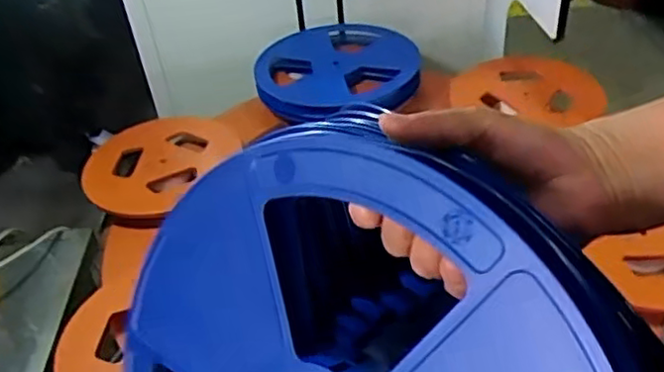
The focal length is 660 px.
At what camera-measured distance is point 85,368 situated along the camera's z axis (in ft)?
2.708

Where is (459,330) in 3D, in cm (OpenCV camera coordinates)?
(5.4, 6.2, 28.1)

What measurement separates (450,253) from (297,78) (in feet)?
3.507

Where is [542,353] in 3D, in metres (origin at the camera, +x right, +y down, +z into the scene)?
(0.084, 0.067, 0.265)

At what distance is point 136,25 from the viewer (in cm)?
144.4

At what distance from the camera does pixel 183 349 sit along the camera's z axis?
1.286ft

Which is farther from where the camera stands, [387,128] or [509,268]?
[387,128]

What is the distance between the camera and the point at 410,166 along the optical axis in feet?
0.957

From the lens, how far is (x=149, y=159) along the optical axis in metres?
1.165

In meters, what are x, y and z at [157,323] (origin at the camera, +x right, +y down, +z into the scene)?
(-0.108, 0.085, 0.408)

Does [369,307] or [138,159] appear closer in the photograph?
[369,307]

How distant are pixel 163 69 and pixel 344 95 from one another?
20.32 inches

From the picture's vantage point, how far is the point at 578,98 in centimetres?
120.1

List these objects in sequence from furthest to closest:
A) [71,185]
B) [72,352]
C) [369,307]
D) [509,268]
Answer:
1. [71,185]
2. [72,352]
3. [369,307]
4. [509,268]

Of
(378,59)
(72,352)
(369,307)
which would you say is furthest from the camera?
(378,59)

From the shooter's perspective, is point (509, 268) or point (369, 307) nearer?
point (509, 268)

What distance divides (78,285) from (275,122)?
0.467m

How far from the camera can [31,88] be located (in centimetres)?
200.0

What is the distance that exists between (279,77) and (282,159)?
1012mm

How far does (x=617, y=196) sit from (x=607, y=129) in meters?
0.039

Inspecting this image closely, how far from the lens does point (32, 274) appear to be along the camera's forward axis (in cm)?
108.6

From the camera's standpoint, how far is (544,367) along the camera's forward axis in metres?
0.265

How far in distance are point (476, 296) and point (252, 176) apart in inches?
5.29
